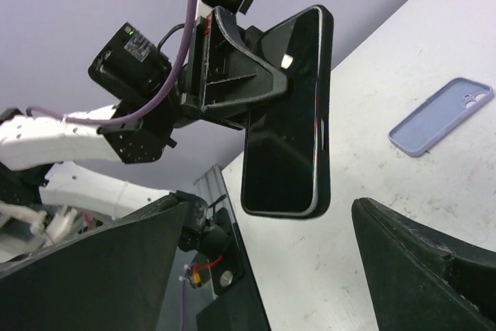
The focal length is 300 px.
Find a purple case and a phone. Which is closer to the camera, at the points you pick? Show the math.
Purple case: at (464, 94), depth ≈ 46.4 cm
Phone: at (286, 168), depth ≈ 20.4 cm
Depths: 20.4 < 46.4
Closer to the camera: phone
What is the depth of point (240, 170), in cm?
75.8
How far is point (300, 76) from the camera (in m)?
0.209
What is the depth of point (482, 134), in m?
0.412
